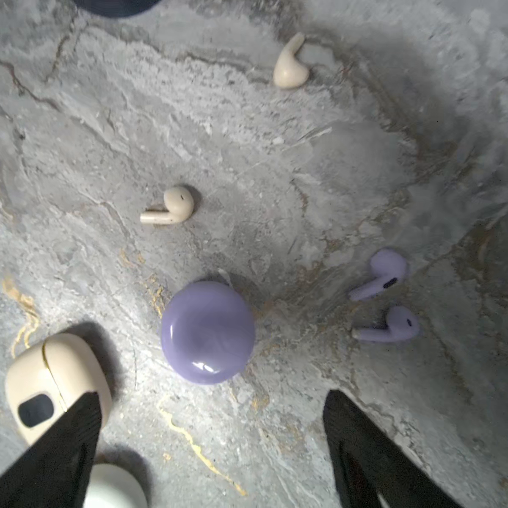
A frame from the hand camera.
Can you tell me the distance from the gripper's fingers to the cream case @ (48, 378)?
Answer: 3.7 inches
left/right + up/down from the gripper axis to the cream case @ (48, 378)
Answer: left by 3.2 inches, down by 1.1 inches
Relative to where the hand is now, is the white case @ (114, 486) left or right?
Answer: left
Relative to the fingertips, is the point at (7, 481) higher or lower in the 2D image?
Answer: lower
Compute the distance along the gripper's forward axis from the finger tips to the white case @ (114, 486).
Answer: 0.7 inches
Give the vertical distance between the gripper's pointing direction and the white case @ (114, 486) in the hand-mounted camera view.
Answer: down by 3.2 inches
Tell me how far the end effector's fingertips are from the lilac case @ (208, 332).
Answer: 2.1 inches
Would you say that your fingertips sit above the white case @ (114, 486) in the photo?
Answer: yes
